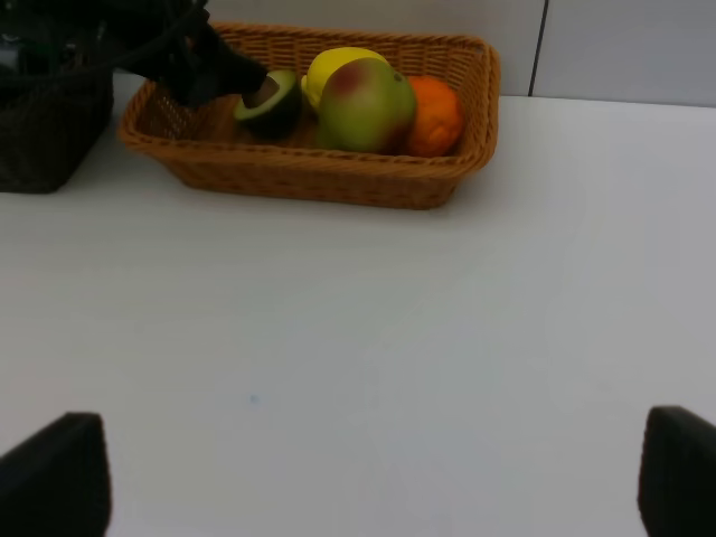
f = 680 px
Seen from the camera, the spot at pixel (537,256) lies at a depth of 535mm.
Comparing the spot at pixel (376,20) with the spot at pixel (19,234), the object at greater depth is the spot at pixel (376,20).
The bare desk located at (358,335) appears at a camera distance of 484mm.
Going straight from the bare desk located at (358,335) to the spot at pixel (376,20) covers 329mm.
Of the spot at pixel (27,179) and the spot at pixel (52,322), the one sitting further away is the spot at pixel (27,179).
